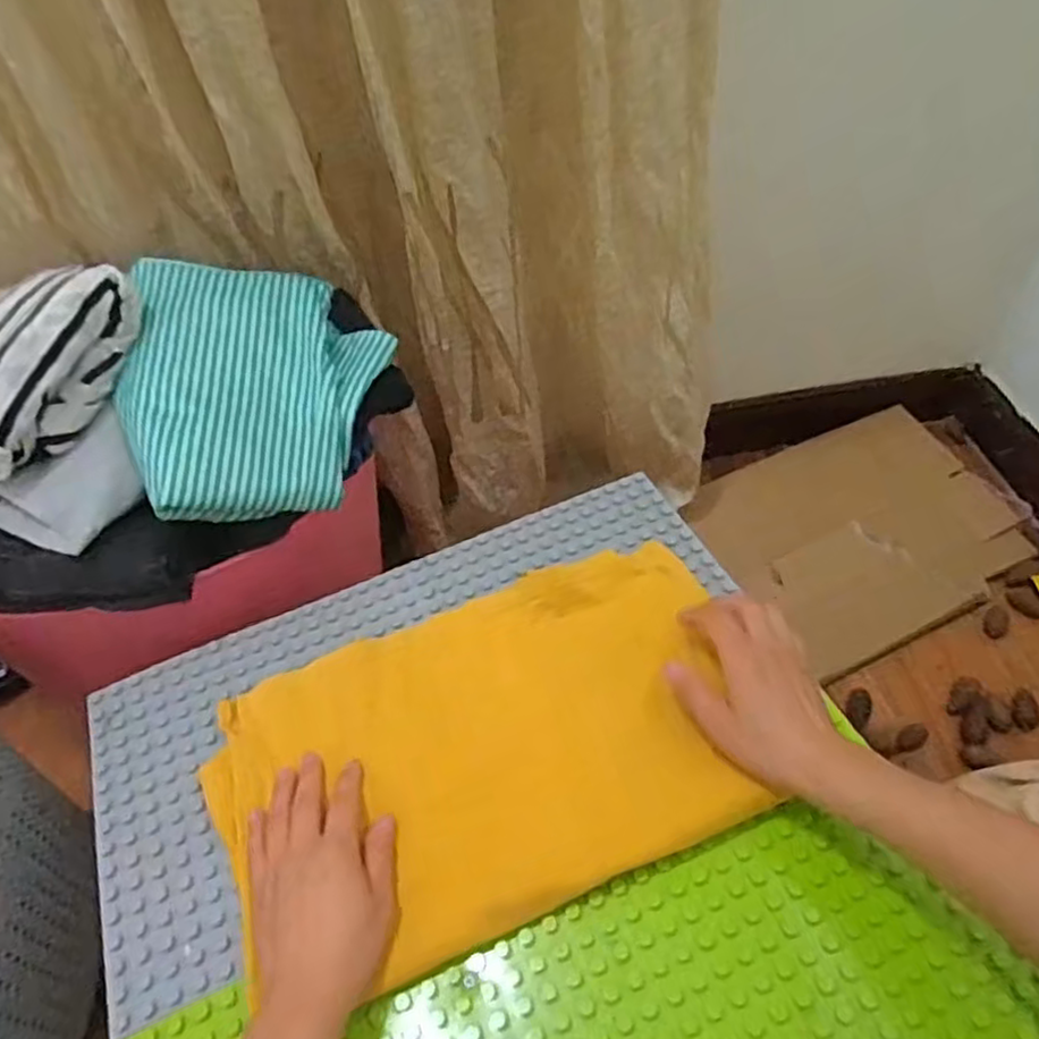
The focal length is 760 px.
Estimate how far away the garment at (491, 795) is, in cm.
53.6
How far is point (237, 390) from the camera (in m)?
0.588
